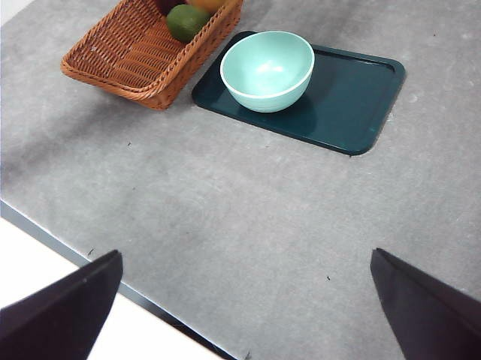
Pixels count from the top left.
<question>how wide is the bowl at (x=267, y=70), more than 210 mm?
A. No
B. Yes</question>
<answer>A.</answer>
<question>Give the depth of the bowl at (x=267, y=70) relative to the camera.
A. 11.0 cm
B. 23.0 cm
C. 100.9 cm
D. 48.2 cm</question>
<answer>D.</answer>
